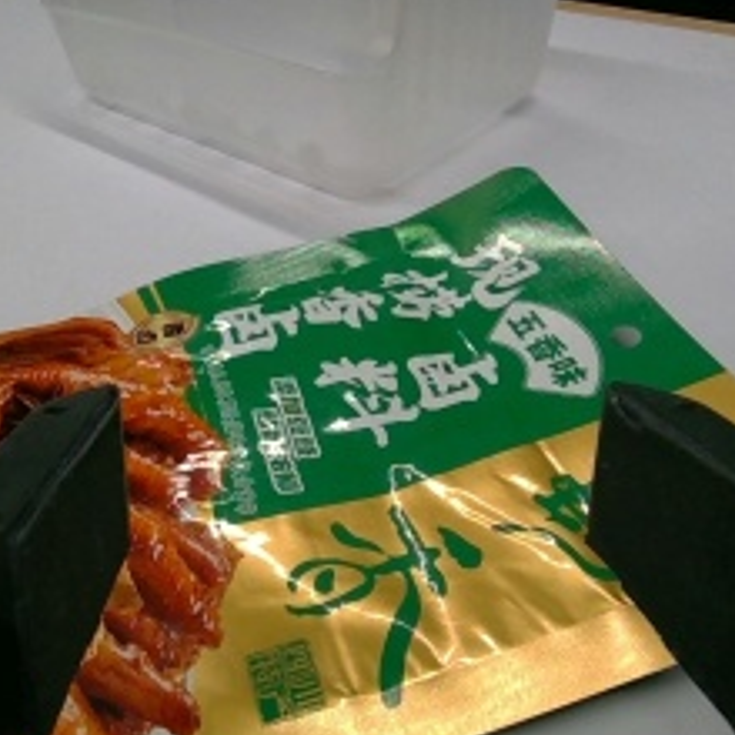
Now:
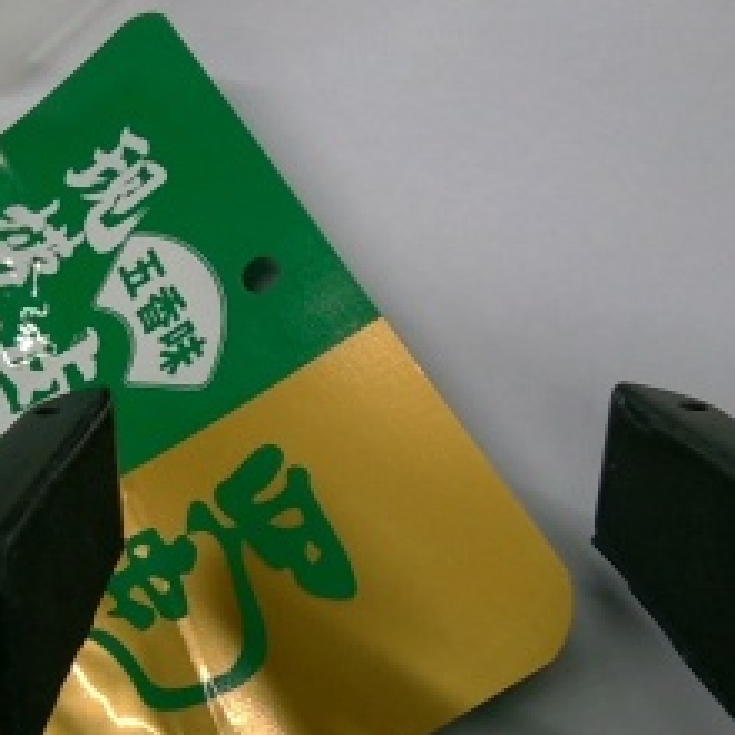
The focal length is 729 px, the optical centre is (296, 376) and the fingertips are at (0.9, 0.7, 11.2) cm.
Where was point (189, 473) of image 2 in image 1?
[588, 445]
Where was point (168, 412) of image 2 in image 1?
[565, 408]
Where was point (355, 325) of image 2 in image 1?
[705, 374]
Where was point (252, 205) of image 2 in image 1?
[611, 295]
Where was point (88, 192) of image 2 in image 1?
[472, 270]
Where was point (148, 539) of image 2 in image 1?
[566, 480]
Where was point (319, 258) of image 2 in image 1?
[672, 332]
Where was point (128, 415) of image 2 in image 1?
[531, 406]
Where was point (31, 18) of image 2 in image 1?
[385, 159]
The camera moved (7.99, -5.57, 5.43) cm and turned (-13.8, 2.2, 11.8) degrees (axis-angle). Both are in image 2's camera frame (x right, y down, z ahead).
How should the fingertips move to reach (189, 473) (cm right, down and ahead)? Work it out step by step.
Same point in image 1: (588, 445)
Lens distortion: small
Without the rotation = (588, 445) rotated by (13.8, -2.2, -11.8) degrees = (550, 211)
Shift in x = 550 − 189 = 361 px
Pixels from centre = 550 − 296 = 254 px
Depth = (focal length × move right − pixels from centre × move ahead) ÷ shift = (729 × 7.99 − 254 × 5.43) ÷ 361 = (5824.71 − 1379.22) ÷ 361 = 4445.49 ÷ 361 = 12.3 cm
Right of the camera = (x − centre x) × depth ÷ focal length = (189 − 296) × 12.3 ÷ 729 = -1.8 cm
Down from the camera = (y − centre y) × depth ÷ focal length = (473 − 376) × 12.3 ÷ 729 = 1.6 cm
Offset = (right, down, depth) − fingertips = (-1.8, 1.6, 12.3) − (0.9, 0.7, 11.2) = (-2.7, 0.9, 1.1) cm
Would closing now pinch that exact spot? maybe
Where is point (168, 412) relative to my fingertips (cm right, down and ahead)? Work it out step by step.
Same point in image 1: (565, 408)
Lens distortion: small
Without the rotation = (565, 408) rotated by (13.8, -2.2, -11.8) degrees = (523, 178)
Shift in x = 523 − 168 = 355 px
Pixels from centre = 523 − 296 = 227 px
Depth = (focal length × move right − pixels from centre × move ahead) ÷ shift = (729 × 7.99 − 227 × 5.43) ÷ 355 = (5824.71 − 1232.61) ÷ 355 = 4592.1 ÷ 355 = 12.9 cm
Right of the camera = (x − centre x) × depth ÷ focal length = (168 − 296) × 12.9 ÷ 729 = -2.3 cm
Down from the camera = (y − centre y) × depth ÷ focal length = (412 − 376) × 12.9 ÷ 729 = 0.6 cm
Offset = (right, down, depth) − fingertips = (-2.3, 0.6, 12.9) − (0.9, 0.7, 11.2) = (-3.2, -0.1, 1.7) cm
Would closing now pinch that exact spot? no
